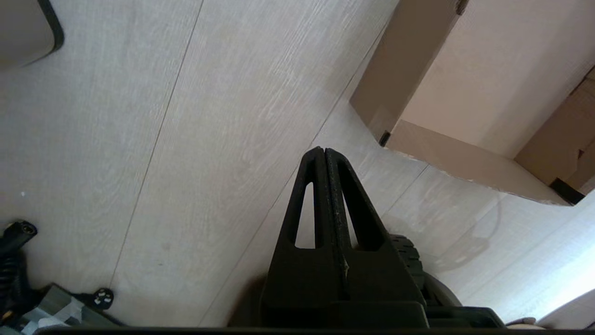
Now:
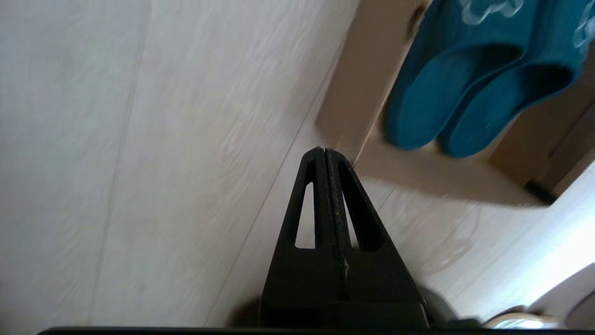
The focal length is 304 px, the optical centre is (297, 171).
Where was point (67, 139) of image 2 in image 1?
[122, 90]
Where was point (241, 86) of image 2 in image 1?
[287, 54]
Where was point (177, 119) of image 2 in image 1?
[225, 81]
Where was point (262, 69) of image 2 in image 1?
[310, 39]
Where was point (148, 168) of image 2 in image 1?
[190, 126]
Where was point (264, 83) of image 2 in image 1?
[310, 53]
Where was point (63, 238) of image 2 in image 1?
[103, 188]
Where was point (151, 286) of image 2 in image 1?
[175, 247]
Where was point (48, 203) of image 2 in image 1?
[95, 151]
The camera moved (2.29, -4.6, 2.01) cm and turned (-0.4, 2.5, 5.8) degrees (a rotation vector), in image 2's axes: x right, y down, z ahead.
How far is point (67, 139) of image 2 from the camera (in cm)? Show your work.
Same point in image 1: (122, 90)
Lens distortion: small
Corrected for the turn = (122, 90) rotated by (0.4, -2.5, -5.8) degrees = (96, 105)
Parallax in y = 105 - 139 = -34 px
Pixels from centre = 105 - 171 = -66 px
Depth = (focal length · move down - pixels from centre · move ahead) / parallax = (304 · (-4.6) - (-66) · 2.01) / (-34) = (-1398.4 - (-132.66)) / (-34) = -1265.74 / (-34) = 37.2 cm
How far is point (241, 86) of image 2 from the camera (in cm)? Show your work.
Same point in image 1: (287, 54)
Lens distortion: small
Corrected for the turn = (287, 54) rotated by (0.4, -2.5, -5.8) degrees = (262, 53)
Parallax in y = 53 - 86 = -33 px
Pixels from centre = 53 - 171 = -118 px
Depth = (focal length · move down - pixels from centre · move ahead) / parallax = (304 · (-4.6) - (-118) · 2.01) / (-33) = (-1398.4 - (-237.18)) / (-33) = -1161.22 / (-33) = 35.2 cm
